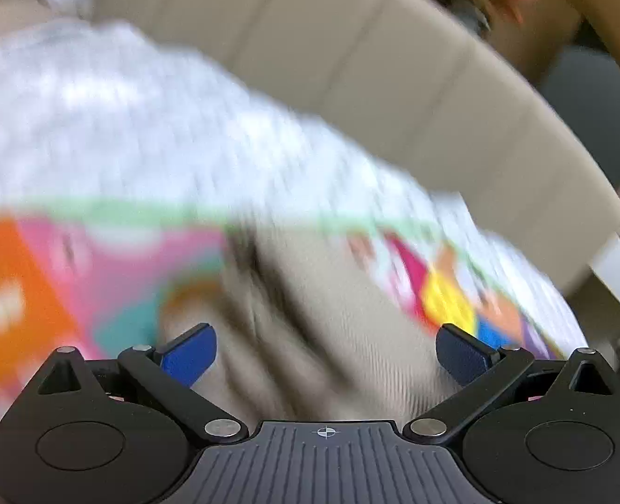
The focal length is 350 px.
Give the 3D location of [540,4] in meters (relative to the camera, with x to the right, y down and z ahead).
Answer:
(0.758, -0.820, 0.747)

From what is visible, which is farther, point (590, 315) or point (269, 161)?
point (590, 315)

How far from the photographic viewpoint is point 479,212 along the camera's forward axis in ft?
2.314

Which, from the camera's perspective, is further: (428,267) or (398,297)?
(428,267)

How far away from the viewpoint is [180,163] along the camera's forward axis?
1.135 feet

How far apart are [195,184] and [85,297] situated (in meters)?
0.179

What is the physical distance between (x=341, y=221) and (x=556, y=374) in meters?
0.364

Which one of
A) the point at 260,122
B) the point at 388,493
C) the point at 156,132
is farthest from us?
the point at 260,122

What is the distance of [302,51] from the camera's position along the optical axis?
21.67 inches

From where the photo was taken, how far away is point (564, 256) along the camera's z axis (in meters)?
0.753

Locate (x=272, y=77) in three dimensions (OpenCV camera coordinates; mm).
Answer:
(-71, -317, 581)

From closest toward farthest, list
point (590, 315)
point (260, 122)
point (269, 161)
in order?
point (269, 161) → point (260, 122) → point (590, 315)

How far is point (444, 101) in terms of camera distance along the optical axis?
58.0 cm

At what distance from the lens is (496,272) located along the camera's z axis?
59.5 centimetres

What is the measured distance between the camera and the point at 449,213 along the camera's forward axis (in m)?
0.640

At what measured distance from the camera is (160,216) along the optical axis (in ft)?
0.909

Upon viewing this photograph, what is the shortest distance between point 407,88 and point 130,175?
1.645 ft

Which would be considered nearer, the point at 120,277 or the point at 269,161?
the point at 120,277

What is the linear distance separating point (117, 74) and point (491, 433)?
0.543 m

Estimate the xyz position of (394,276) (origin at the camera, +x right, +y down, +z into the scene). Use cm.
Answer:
(9.9, 2.9, 40.1)

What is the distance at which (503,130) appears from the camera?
1.958ft

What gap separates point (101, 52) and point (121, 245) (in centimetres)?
40.5

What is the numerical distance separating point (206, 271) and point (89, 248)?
95 mm
